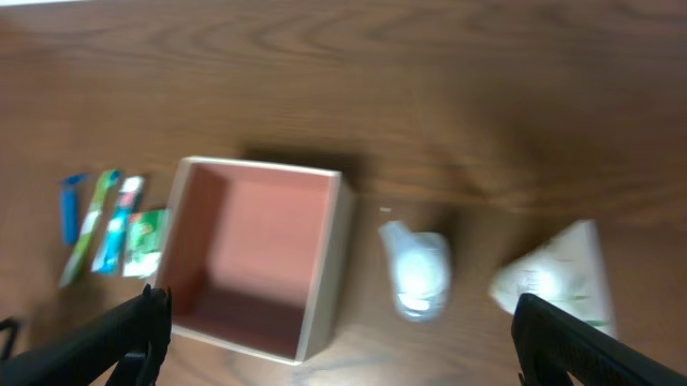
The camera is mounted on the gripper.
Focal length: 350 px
<question>How much farther forward along the approach axis is the container @ (253, 247) than the fingertips?</question>
<answer>12.4 inches in the pointing direction.</answer>
<question>For alignment with the container @ (253, 247), would you move the gripper left or right?</question>
<answer>Looks like left.</answer>
